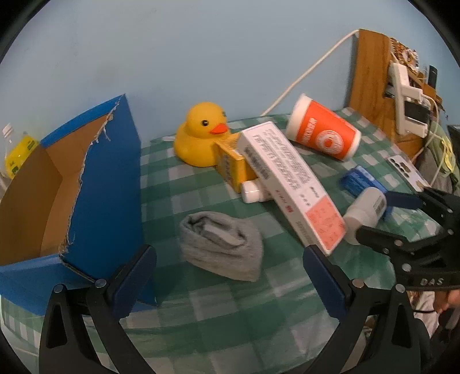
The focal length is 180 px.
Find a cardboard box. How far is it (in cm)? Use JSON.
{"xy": [283, 172], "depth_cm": 15.1}
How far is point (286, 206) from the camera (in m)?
0.15
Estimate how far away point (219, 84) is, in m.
0.29
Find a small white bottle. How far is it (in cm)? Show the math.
Position in the image: (254, 191)
Opposite edges: (253, 180), (258, 201)
Span in the image = √((258 − 253)² + (201 − 180)²) = 22 px
Actual span ≈ 2.3 cm
Depth = focal length × actual span ÷ span in the image = 180 × 2.3 ÷ 22 = 18.8 cm
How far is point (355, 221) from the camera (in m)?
0.14
